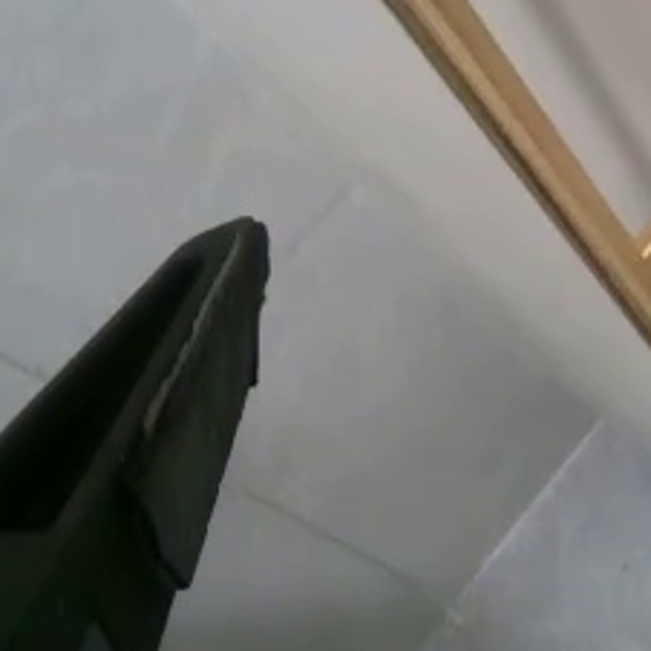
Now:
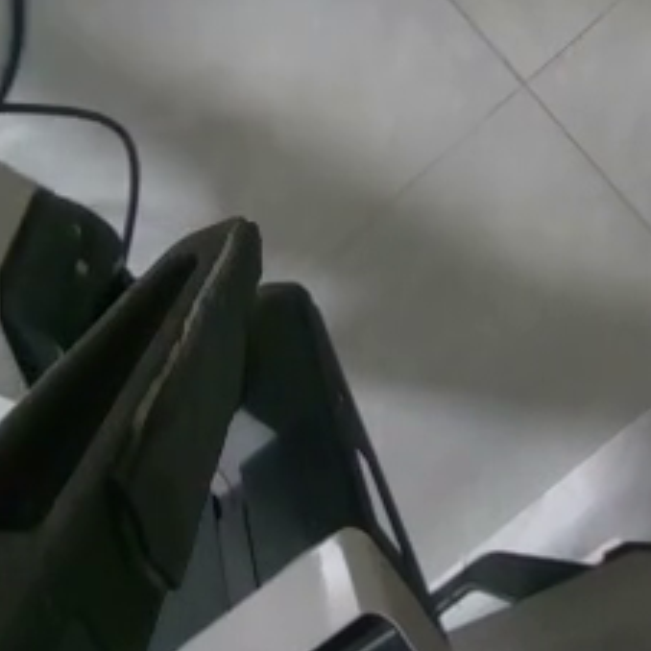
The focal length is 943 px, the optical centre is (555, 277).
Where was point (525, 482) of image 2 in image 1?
out of view
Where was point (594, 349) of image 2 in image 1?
out of view
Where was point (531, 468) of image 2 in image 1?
out of view
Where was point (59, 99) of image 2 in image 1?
out of view
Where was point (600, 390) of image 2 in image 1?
out of view
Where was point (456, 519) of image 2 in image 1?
out of view
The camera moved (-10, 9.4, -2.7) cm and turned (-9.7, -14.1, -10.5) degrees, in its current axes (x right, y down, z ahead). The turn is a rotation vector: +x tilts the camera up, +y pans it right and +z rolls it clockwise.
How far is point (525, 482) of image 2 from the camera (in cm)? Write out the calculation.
In image 1: out of view, so can't triangulate
Depth ≈ 91.8 cm
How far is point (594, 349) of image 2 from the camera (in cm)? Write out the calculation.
In image 1: out of view, so can't triangulate
Depth ≈ 84.1 cm
